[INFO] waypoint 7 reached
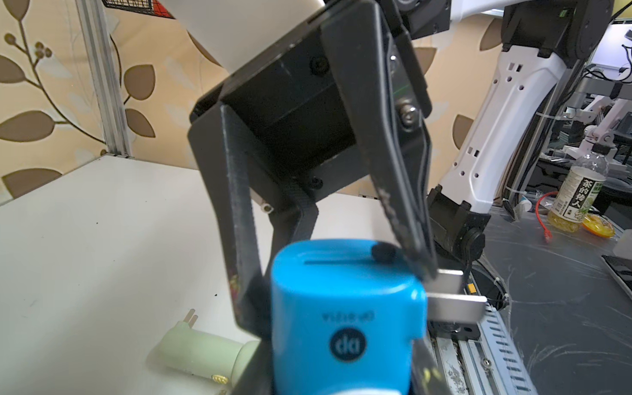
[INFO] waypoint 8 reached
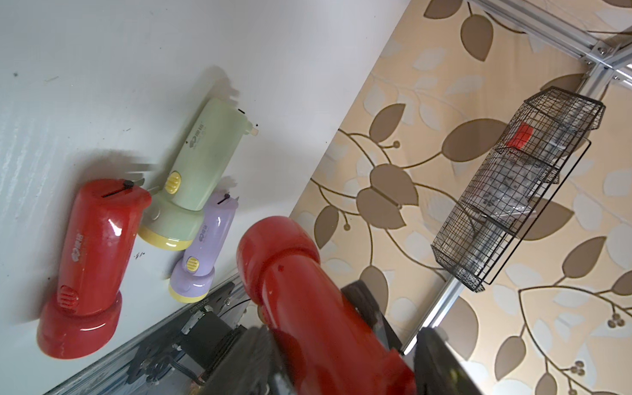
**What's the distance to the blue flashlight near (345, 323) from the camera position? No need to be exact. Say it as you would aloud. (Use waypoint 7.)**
Sixty-eight millimetres

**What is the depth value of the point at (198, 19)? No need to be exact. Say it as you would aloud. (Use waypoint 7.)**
One hundred fifteen millimetres

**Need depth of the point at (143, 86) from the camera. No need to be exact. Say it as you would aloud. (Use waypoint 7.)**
Seven hundred thirty-seven millimetres

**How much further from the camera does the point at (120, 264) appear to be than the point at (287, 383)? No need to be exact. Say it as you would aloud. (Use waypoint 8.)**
Ninety-eight millimetres

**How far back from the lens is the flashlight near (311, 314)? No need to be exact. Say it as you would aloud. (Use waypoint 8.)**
One hundred twenty-five millimetres

